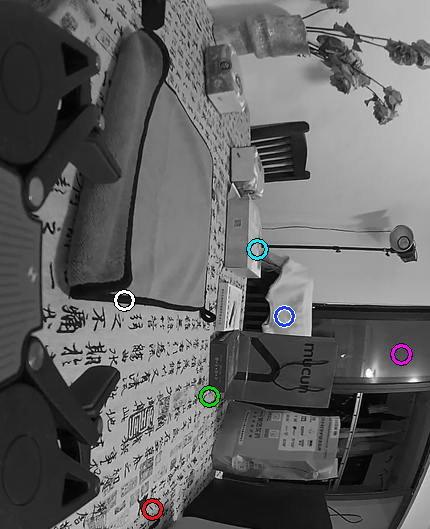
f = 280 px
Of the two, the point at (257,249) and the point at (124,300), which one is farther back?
The point at (257,249)
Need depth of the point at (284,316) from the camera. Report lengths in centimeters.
151.2 centimetres
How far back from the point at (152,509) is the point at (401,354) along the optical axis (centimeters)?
155.0 centimetres
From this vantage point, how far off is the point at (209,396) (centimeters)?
54.4 centimetres
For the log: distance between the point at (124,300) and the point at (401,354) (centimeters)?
238.1 centimetres
